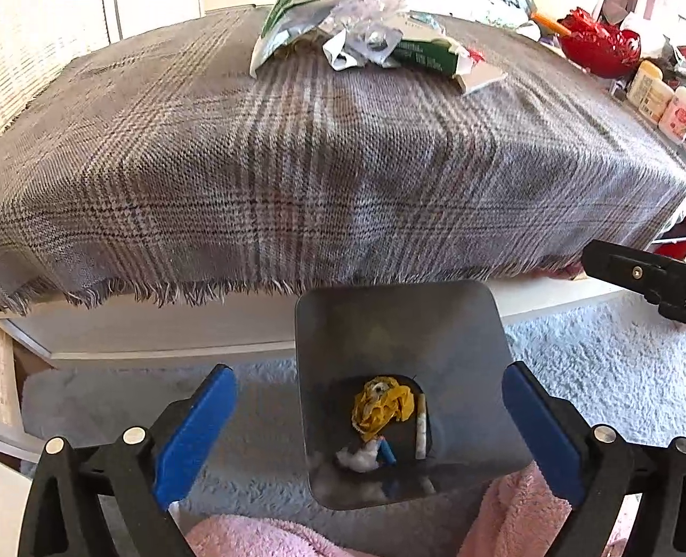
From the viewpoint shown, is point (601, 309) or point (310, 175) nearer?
point (310, 175)

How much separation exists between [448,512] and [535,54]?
2.431 feet

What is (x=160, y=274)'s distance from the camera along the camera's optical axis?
0.806 feet

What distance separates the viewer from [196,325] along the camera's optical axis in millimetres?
405

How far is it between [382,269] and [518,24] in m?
1.831

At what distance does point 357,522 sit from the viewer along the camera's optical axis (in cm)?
35.5

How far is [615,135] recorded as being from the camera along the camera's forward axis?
238 mm

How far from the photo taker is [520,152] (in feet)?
0.640

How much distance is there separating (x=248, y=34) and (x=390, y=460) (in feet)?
1.943

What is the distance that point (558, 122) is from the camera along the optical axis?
22.4cm

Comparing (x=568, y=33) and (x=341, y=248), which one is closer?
(x=341, y=248)

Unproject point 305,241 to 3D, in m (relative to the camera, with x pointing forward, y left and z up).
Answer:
(0.243, 0.028, 0.028)

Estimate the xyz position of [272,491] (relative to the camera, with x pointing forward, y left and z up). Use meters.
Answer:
(0.383, 0.105, -0.296)

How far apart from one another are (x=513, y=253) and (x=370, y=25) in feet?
0.839

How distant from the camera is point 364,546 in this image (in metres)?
0.332

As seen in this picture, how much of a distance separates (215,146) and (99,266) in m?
0.157

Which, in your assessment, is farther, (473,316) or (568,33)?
(568,33)

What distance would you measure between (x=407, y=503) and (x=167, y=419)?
0.424m

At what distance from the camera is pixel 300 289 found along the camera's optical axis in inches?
11.64

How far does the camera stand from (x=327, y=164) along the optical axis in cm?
19.0

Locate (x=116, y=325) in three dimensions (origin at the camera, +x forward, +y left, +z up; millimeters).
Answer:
(385, 324, -67)

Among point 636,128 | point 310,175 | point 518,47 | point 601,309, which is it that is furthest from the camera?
point 601,309

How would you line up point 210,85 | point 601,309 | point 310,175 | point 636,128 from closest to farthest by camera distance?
point 310,175, point 210,85, point 636,128, point 601,309
